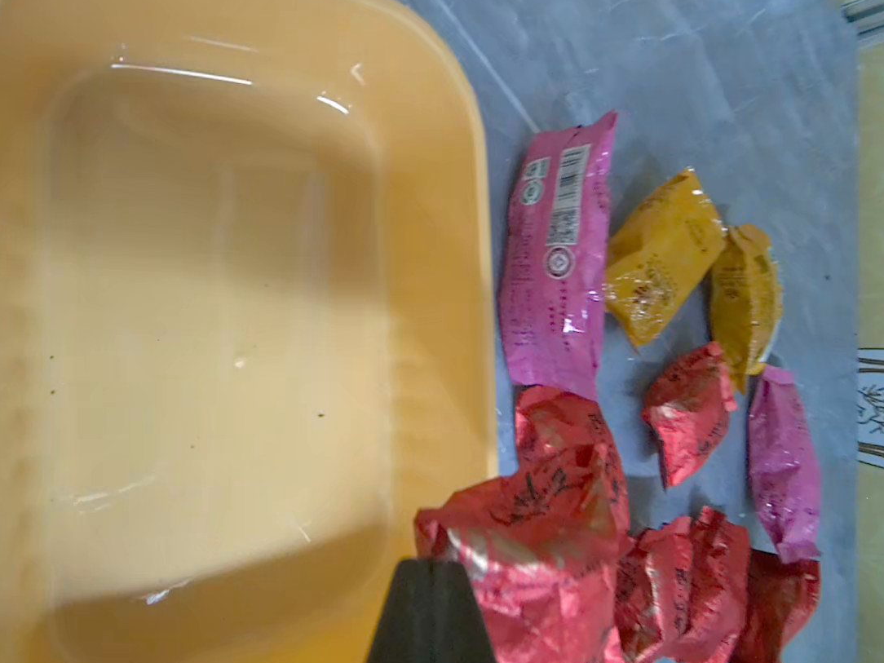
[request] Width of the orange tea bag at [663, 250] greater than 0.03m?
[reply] Yes.
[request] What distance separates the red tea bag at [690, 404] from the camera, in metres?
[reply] 0.354m.
